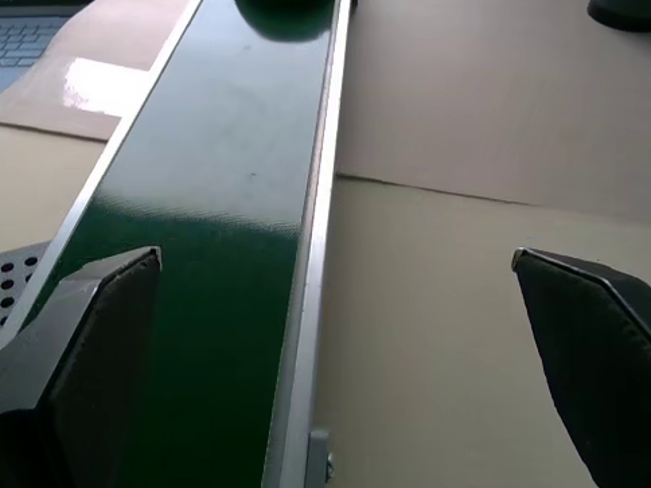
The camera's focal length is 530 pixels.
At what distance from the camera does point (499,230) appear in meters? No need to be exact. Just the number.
0.25
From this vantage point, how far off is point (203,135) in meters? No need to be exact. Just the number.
0.22
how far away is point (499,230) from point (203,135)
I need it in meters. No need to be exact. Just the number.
0.14
